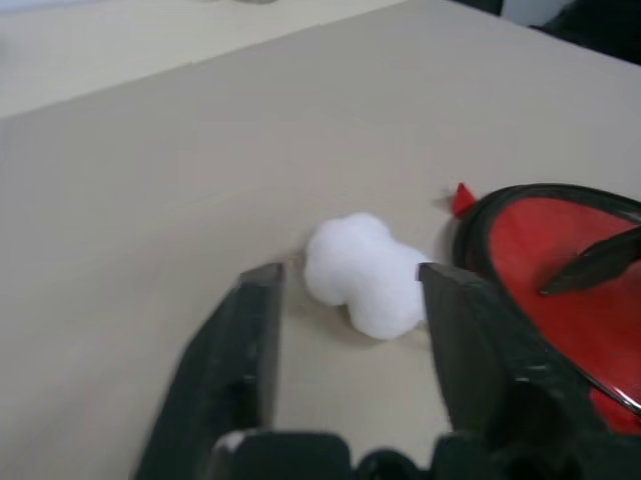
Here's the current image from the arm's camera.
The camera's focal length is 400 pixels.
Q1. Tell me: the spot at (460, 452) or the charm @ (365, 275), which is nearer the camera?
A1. spot at (460, 452)

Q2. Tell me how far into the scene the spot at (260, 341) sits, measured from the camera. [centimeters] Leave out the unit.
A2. 6.8

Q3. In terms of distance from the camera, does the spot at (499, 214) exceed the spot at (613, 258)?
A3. yep

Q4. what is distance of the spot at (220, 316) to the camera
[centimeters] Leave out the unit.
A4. 7.2

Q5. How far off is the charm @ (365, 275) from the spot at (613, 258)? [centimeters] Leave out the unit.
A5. 13.3

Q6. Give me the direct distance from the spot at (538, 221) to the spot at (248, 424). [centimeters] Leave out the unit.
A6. 24.2

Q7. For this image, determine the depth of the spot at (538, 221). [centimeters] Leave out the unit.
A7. 25.2

